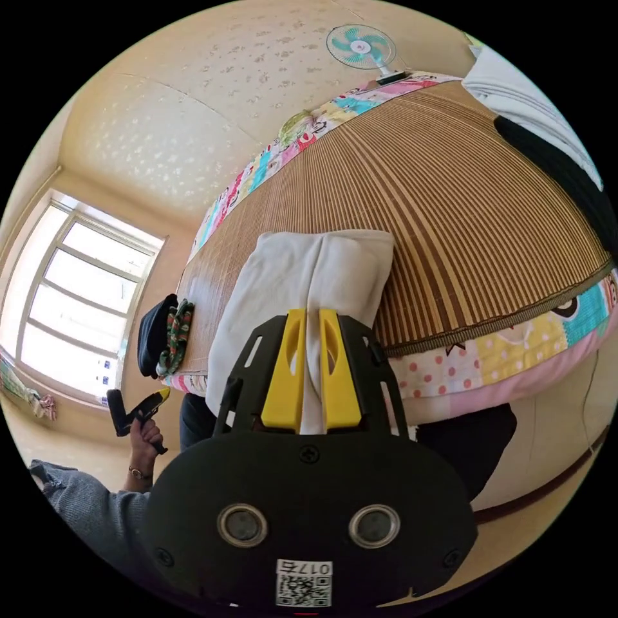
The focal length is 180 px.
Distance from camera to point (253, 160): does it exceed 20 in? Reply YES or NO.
YES.
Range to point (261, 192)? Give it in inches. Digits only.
25.7
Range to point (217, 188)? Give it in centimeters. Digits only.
134.5
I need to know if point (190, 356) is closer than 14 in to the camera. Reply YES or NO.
NO.
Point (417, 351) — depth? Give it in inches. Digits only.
6.7
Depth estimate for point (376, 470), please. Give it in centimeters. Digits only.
3.9
